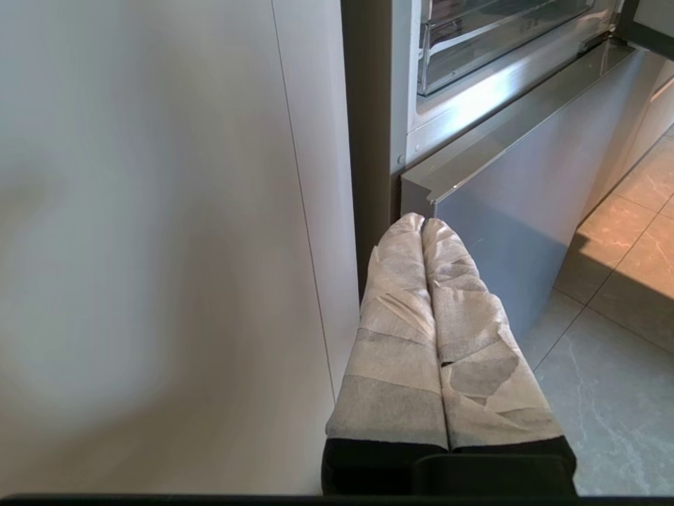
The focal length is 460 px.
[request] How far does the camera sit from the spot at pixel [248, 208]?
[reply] 40.0 cm.
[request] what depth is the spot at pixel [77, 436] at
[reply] 39.2 cm.
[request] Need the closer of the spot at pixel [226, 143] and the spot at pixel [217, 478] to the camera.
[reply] The spot at pixel [226, 143].
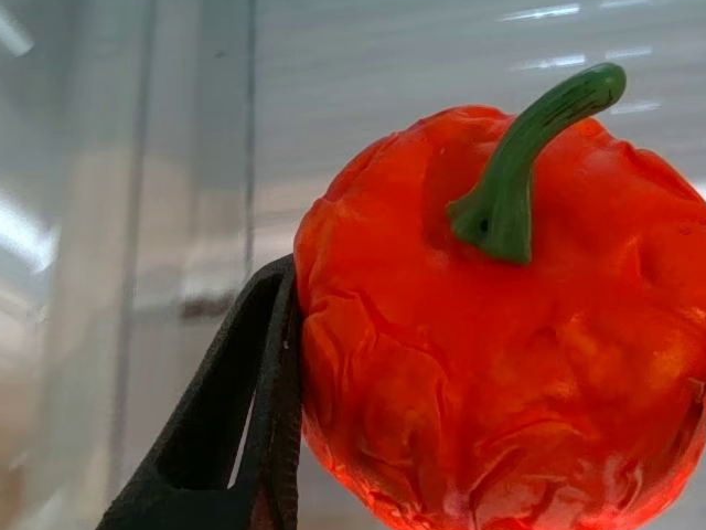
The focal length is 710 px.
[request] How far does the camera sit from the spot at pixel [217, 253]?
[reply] 30.1 cm.
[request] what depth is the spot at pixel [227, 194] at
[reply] 28.9 cm.
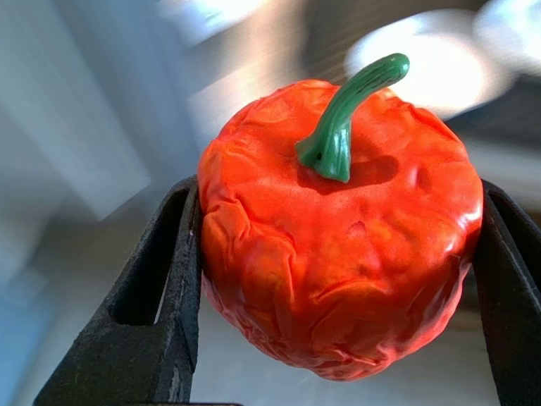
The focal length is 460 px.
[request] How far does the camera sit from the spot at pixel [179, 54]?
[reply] 40.0 cm.
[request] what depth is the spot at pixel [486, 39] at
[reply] 37.2 cm.
